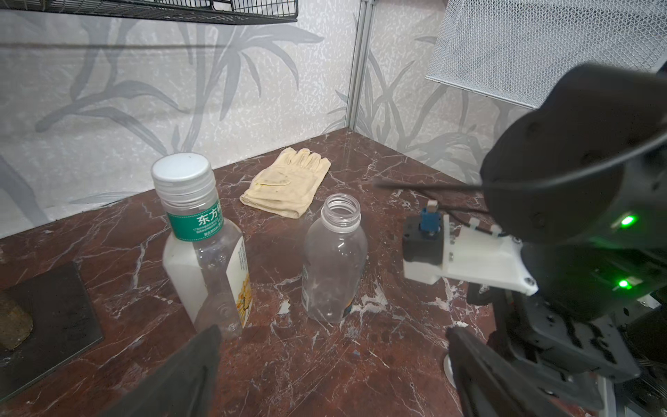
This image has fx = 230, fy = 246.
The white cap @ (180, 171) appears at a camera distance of 0.172m.
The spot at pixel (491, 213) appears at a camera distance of 0.124m.
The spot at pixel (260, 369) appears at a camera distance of 0.262m.
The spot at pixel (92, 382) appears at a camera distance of 0.237m.
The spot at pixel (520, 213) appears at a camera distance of 0.110m.
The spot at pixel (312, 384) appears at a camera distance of 0.258m.
